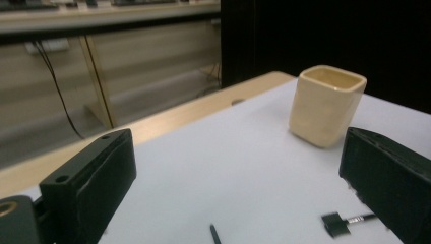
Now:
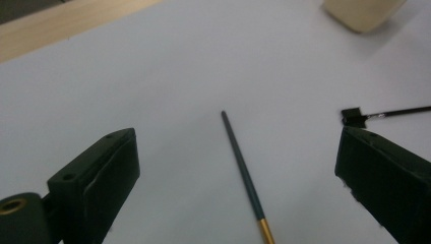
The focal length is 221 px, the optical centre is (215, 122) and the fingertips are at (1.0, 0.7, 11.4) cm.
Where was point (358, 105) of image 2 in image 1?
[335, 210]
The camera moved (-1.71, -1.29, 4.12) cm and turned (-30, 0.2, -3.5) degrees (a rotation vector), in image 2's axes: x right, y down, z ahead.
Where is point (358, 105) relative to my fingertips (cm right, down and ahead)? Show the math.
Same point in image 1: (335, 210)
Lens distortion: small
Corrected for the turn = (335, 210) rotated by (30, -0.2, 3.5) degrees = (324, 96)
Parallax in x = 324 − 358 = -34 px
Pixels from centre = 324 − 215 = 109 px
Depth = (focal length × move right − pixels from centre × move ahead) / parallax = (221 × (-1.71) − 109 × 4.12) / (-34) = (-377.91 − 449.08) / (-34) = -826.99 / (-34) = 24.3 cm
Right of the camera = (x − centre x) × depth / focal length = (358 − 215) × 24.3 / 221 = 15.7 cm
Down from the camera = (y − centre y) × depth / focal length = (105 − 122) × 24.3 / 221 = -1.9 cm
From the fingertips = (right, down, depth) − fingertips = (15.7, -1.9, 24.3) − (1.0, 0.7, 11.4) = (14.7, -2.6, 12.9) cm
If I closed now, would that point be between the fingertips? no
